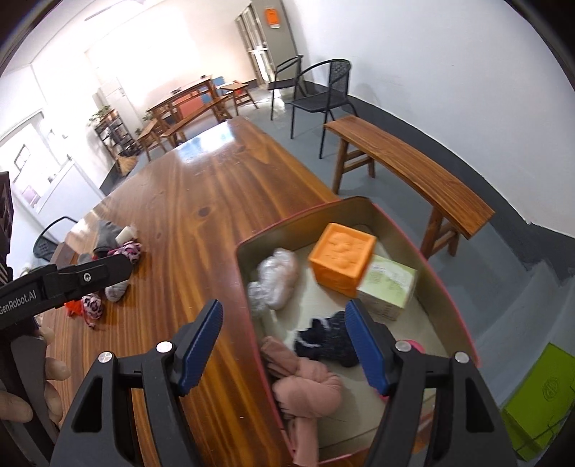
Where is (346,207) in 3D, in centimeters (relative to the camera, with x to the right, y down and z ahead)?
(7.8, -4.8, 26.2)

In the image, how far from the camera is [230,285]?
295mm

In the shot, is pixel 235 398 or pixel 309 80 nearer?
pixel 235 398

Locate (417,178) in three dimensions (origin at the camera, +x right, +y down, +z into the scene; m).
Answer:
(0.527, -0.267, 0.725)

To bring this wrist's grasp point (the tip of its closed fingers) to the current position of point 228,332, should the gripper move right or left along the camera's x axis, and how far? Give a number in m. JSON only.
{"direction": "left", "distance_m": 0.070}

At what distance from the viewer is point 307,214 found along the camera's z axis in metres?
0.259

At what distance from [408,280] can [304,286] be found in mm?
122

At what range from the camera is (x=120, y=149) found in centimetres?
289.5

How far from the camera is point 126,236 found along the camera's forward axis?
1.283 ft

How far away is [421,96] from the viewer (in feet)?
3.394

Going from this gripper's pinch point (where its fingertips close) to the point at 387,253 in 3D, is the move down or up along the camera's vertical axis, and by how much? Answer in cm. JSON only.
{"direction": "up", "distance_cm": 2.7}

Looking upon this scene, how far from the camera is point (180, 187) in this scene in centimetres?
49.7

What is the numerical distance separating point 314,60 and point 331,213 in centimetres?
290.6

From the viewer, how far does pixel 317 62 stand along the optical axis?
2.010 metres

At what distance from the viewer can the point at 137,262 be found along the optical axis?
1.237 feet

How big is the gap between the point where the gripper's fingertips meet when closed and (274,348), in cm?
6.8

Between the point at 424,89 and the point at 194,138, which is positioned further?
the point at 424,89

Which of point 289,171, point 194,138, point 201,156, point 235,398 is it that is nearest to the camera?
point 235,398

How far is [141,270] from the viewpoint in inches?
14.18

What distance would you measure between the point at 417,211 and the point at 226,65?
4.312 metres

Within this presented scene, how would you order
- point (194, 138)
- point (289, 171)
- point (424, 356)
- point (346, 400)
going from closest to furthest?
point (424, 356) → point (346, 400) → point (289, 171) → point (194, 138)

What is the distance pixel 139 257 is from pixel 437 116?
1.704m

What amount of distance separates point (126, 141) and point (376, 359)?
4.563 meters

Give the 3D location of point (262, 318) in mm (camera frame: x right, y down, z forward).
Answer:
(-25, 85, 252)

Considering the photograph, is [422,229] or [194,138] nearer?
[194,138]

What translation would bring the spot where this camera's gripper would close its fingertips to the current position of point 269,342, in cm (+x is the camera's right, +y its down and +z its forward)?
(-1.3, 4.4, 4.5)

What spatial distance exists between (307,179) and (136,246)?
0.355m
